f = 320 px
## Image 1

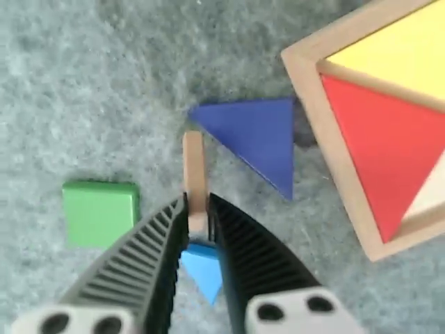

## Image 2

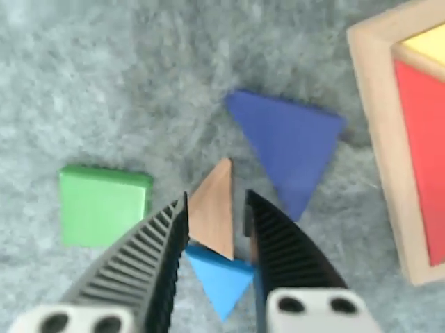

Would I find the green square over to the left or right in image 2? Left.
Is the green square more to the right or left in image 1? Left.
